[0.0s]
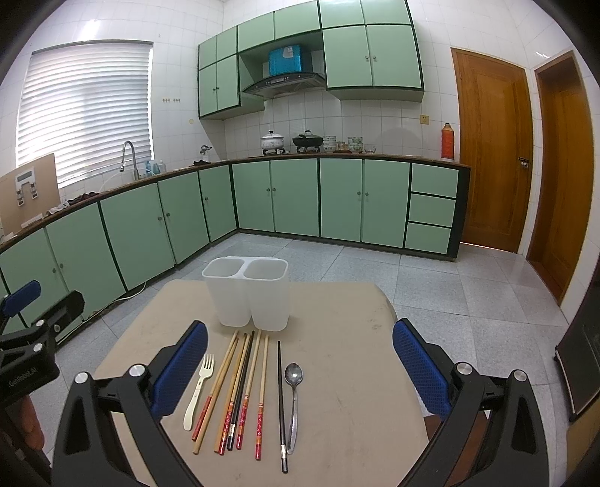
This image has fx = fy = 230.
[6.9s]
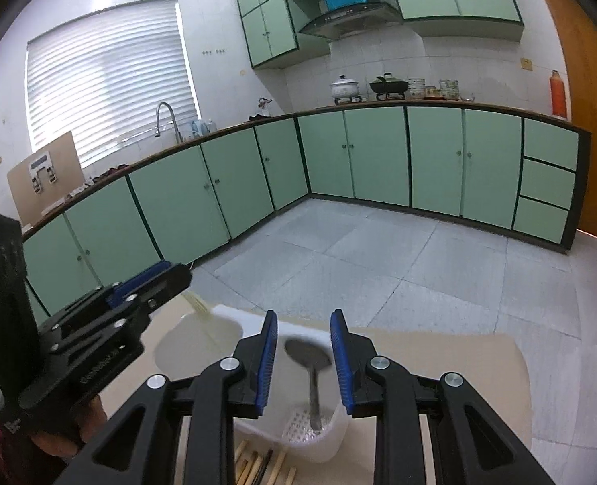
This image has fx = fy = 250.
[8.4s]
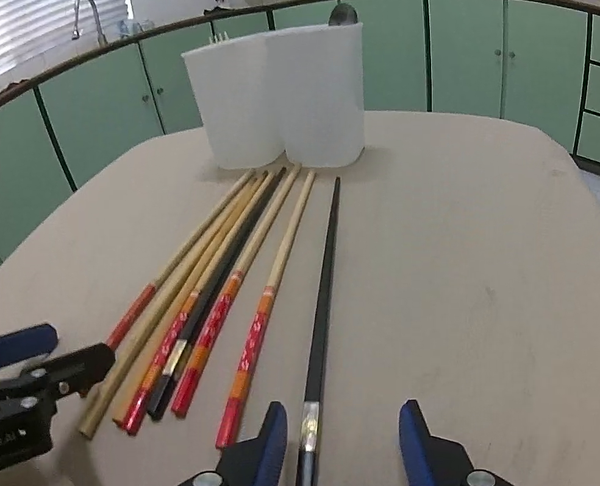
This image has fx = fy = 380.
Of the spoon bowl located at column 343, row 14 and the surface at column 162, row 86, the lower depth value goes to the spoon bowl located at column 343, row 14.
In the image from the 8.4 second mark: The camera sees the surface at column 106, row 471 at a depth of 12.0cm.
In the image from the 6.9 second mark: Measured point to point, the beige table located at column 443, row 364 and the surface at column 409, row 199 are 151.9cm apart.
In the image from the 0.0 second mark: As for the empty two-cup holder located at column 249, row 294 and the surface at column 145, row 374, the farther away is the empty two-cup holder located at column 249, row 294.
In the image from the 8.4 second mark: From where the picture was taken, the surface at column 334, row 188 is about 27.4cm away.
